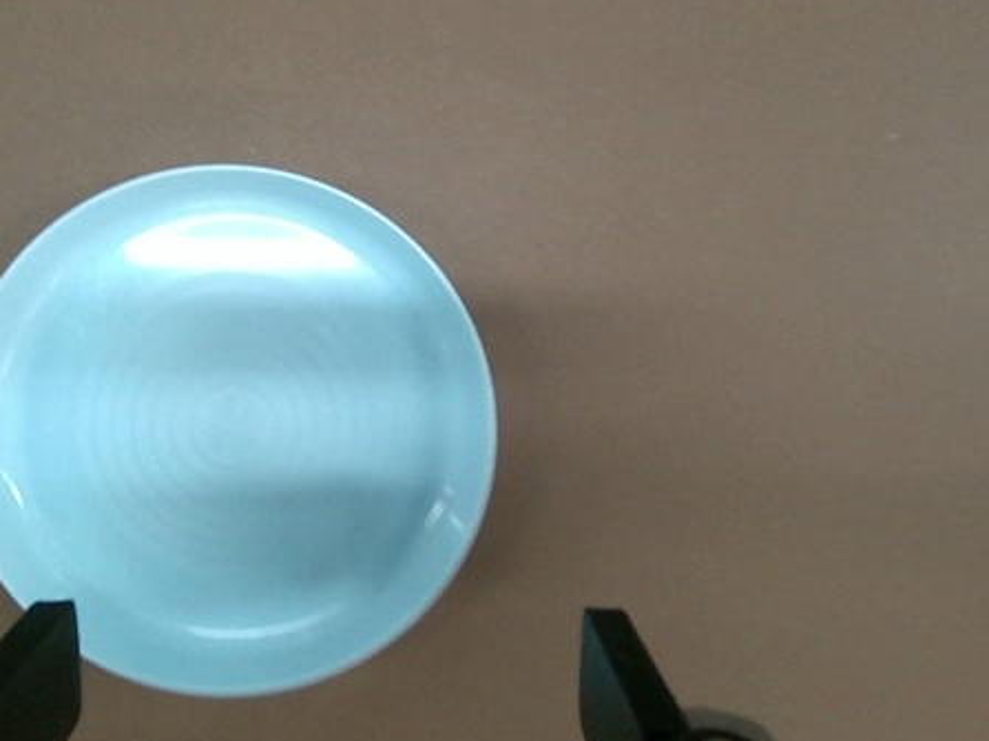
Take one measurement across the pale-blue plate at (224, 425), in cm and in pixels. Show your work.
True span ≈ 18.7 cm
Opposite edges: (16, 258), (435, 599)
Span in the image = √((435 − 16)² + (599 − 258)²) = 540 px
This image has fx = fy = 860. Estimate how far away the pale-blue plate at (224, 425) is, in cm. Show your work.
Distance from the camera = focal length × true span / span in the image = 860 × 18.7 / 540 = 29.8 cm
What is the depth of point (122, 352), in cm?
30.0
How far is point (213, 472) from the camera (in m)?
0.307
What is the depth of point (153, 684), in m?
0.300
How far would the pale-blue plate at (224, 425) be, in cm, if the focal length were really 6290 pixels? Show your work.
Distance from the camera = focal length × true span / span in the image = 6290 × 18.7 / 540 = 217.8 cm
